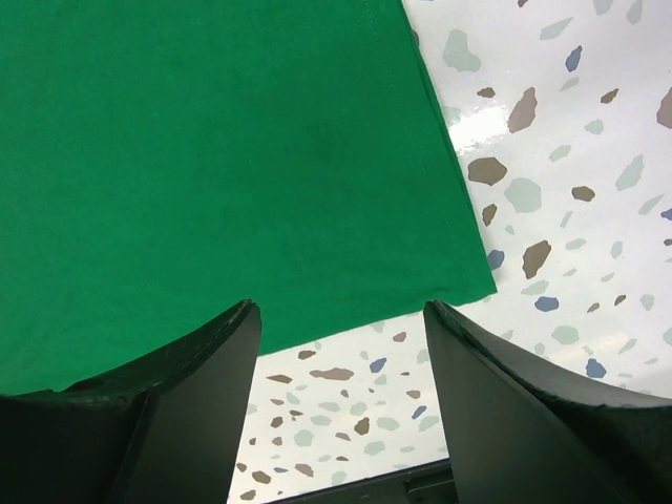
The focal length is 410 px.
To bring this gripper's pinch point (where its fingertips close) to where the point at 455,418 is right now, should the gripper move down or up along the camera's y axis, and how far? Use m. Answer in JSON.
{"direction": "down", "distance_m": 0.026}

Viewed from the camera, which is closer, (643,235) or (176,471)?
(176,471)

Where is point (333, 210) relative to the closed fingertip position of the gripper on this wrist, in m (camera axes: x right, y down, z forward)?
(-0.005, -0.046, 0.089)

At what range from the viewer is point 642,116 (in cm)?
21.1

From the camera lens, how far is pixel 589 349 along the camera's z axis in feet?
0.936

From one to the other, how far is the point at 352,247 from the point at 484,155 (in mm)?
90

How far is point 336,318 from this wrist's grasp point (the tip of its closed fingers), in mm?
128

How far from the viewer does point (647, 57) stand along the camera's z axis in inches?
7.80

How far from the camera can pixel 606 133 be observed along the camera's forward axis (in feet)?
0.707

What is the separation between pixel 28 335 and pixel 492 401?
0.325 metres

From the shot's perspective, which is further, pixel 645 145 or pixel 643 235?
pixel 643 235

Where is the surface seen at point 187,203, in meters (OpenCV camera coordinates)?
(-0.091, -0.032, 0.238)

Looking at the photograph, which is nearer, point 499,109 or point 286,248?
point 499,109

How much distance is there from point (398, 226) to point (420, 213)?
15 mm

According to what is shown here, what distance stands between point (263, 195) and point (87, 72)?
106 millimetres

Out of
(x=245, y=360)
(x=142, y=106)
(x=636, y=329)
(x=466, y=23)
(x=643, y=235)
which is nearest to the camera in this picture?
(x=245, y=360)

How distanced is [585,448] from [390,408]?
27.9 cm

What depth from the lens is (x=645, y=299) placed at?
26.5 centimetres

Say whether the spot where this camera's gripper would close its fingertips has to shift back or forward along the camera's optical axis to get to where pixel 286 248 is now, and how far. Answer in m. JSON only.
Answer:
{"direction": "forward", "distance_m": 0.101}

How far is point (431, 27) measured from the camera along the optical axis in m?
0.194

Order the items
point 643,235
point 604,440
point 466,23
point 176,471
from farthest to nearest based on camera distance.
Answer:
point 643,235
point 466,23
point 176,471
point 604,440

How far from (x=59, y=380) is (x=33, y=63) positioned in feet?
0.732

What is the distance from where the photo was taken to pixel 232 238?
24.9 centimetres

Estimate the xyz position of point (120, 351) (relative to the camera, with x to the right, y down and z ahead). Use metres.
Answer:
(-0.160, 0.066, 0.292)

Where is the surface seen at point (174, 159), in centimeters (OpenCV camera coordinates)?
(-9.3, -5.5, 22.6)

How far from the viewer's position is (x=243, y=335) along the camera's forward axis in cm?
12.6

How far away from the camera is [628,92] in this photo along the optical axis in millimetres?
206
